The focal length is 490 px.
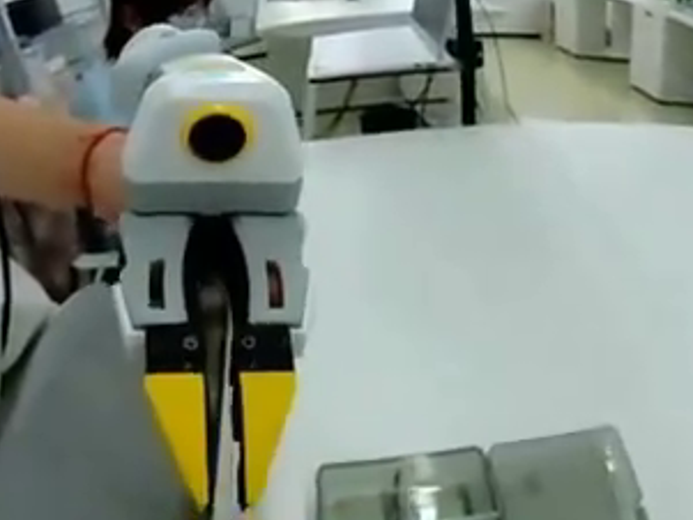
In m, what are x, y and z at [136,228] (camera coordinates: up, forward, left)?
(0.015, 0.197, 0.090)

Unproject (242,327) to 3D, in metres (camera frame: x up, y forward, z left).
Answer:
(-0.026, 0.180, 0.039)

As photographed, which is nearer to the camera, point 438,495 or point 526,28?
point 438,495

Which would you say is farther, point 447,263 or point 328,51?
point 328,51

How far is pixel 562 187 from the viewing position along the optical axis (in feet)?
2.19

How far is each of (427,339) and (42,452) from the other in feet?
1.12

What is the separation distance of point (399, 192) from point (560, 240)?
0.753 ft

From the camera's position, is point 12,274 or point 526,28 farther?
point 526,28

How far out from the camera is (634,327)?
0.45 meters

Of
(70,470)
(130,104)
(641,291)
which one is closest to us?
(130,104)

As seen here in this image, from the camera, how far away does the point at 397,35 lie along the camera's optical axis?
1.00 m

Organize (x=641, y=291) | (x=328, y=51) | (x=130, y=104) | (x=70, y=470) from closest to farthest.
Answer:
(x=130, y=104) → (x=70, y=470) → (x=641, y=291) → (x=328, y=51)

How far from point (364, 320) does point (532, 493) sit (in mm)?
238

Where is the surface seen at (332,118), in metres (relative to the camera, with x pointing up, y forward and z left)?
(0.749, 2.516, 0.050)

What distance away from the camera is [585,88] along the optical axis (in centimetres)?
327.3

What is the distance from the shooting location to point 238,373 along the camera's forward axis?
6.53 inches

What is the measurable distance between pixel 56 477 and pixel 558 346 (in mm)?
433

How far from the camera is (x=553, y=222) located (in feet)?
1.96

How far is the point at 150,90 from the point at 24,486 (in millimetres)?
233

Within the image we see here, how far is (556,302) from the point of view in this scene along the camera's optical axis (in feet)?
1.58

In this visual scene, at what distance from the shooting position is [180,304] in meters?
0.18

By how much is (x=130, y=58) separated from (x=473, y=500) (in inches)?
13.46

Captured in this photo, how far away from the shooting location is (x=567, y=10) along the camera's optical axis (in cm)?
384.4
